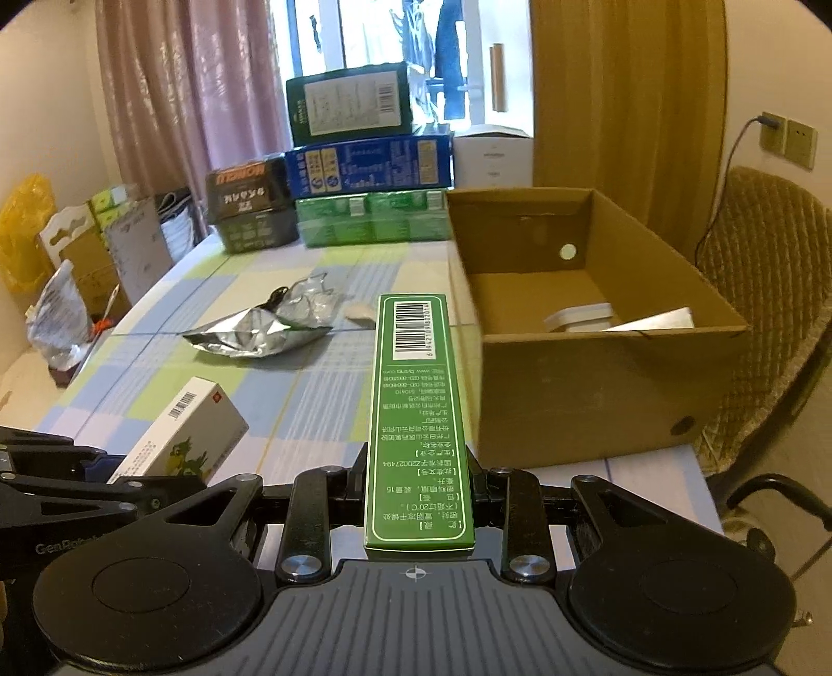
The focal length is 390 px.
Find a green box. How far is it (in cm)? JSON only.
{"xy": [417, 508], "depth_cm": 9.2}
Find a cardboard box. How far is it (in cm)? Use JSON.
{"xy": [533, 252], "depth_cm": 52.0}
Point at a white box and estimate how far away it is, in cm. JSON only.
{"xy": [200, 426], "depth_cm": 18.2}
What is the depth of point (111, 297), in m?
1.024
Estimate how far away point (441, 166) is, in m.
0.567
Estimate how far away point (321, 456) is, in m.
0.324
